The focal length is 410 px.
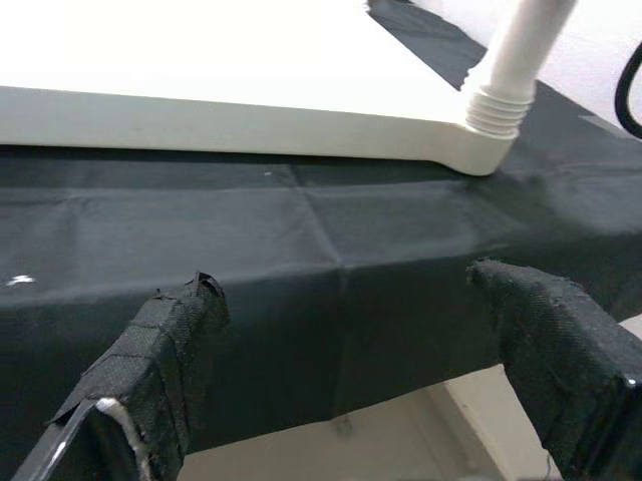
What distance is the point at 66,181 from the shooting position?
0.711 feet

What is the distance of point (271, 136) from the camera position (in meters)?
0.27

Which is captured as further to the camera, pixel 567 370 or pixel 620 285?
pixel 620 285

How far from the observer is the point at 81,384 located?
6.3 centimetres

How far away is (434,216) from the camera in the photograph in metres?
0.26

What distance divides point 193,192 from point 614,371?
21.1 cm

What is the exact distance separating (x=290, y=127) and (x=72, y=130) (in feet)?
0.42

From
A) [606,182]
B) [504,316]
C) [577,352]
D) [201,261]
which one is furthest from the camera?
[606,182]

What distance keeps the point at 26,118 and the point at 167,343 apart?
0.22 meters

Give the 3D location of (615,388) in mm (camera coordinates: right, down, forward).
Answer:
(44, 22, 61)

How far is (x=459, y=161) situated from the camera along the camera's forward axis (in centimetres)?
31.4

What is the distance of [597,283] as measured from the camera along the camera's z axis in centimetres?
29.6

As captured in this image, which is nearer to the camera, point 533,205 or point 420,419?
point 533,205

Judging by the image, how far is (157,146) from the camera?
250mm

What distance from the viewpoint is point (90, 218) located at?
199 millimetres

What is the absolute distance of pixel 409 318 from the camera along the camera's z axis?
0.758 ft

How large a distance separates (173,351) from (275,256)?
0.13 meters

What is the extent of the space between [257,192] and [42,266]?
0.11 m

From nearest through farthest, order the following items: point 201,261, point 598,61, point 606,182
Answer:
1. point 201,261
2. point 606,182
3. point 598,61

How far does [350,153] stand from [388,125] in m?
0.03

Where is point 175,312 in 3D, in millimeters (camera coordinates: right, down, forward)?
(-29, 14, 80)

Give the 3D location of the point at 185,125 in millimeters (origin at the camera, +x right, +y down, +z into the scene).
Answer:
(-85, -70, 249)

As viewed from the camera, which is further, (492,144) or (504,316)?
(492,144)
